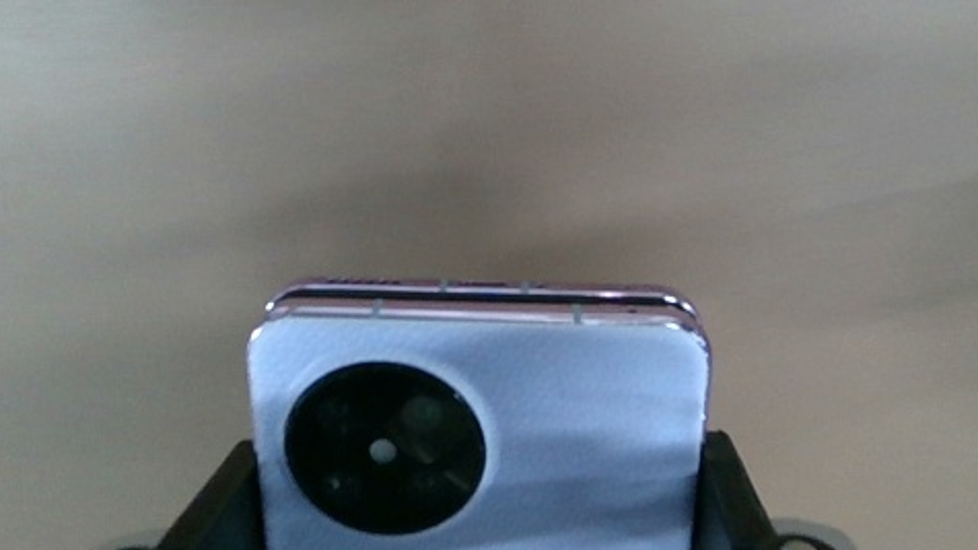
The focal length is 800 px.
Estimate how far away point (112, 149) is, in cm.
26.3
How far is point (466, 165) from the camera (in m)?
0.253
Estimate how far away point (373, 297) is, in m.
0.137
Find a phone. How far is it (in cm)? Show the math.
Position in the image: (480, 470)
Opposite edges: (260, 469), (696, 469)
Apparent size = 696 - 260 = 436 px
Real size ≈ 7.5 cm
Distance from the camera = focal length × real size / apparent size = 800 × 7.5 / 436 = 13.8 cm
